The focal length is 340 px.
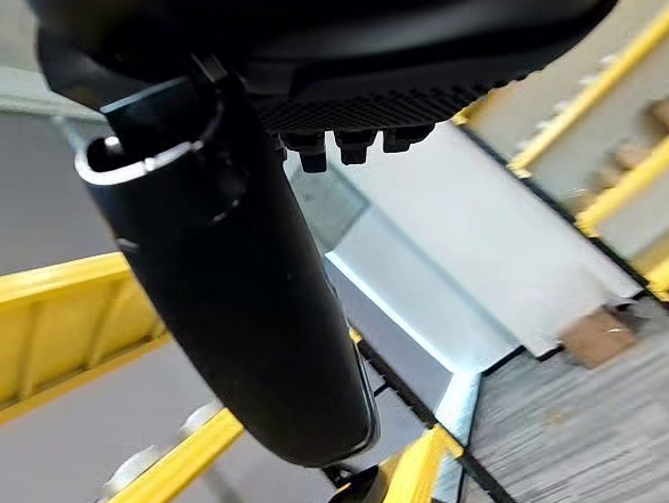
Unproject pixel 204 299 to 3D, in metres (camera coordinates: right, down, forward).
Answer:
(-0.025, 0.009, 0.065)

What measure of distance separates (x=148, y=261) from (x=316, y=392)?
0.049 meters

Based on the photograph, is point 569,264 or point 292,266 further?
point 569,264

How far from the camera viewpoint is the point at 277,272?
2.65 inches

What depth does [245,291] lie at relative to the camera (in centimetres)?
6.6

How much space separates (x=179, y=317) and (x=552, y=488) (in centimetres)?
186.7

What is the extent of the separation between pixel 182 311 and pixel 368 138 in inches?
3.26

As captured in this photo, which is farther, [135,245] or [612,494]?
[612,494]

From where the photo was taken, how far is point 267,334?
0.235ft

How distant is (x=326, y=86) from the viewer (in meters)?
0.061

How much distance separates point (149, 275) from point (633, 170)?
1.992m

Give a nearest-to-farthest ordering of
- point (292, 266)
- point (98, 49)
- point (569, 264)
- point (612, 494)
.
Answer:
point (98, 49), point (292, 266), point (612, 494), point (569, 264)

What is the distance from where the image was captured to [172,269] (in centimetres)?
6.2

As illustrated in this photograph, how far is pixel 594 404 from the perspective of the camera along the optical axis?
1573 millimetres

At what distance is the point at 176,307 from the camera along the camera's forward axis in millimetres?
66

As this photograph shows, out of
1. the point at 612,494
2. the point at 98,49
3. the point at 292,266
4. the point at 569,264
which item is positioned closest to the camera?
the point at 98,49

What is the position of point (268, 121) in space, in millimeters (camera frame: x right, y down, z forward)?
(-14, -28, 75)

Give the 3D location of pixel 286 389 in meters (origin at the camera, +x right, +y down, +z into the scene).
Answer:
(-0.011, 0.032, 0.080)

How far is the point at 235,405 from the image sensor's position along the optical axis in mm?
82

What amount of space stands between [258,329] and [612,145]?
7.081 feet

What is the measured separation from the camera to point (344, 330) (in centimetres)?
8.7
